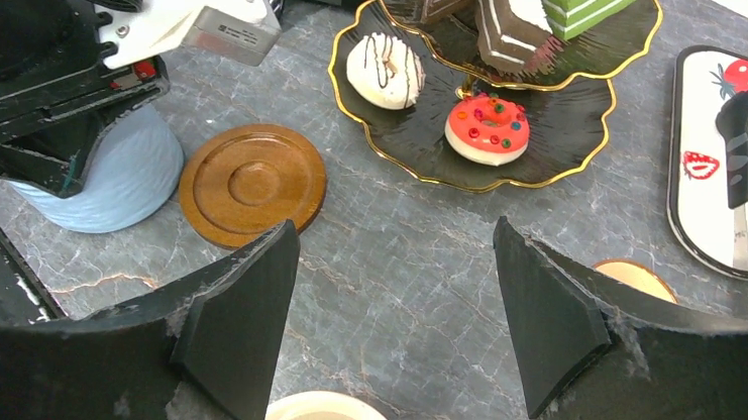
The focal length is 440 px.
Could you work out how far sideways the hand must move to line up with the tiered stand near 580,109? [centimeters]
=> 15.8 cm to the right
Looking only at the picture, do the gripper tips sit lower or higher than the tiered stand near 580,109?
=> lower
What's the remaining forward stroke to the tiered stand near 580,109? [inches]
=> 8.1 in
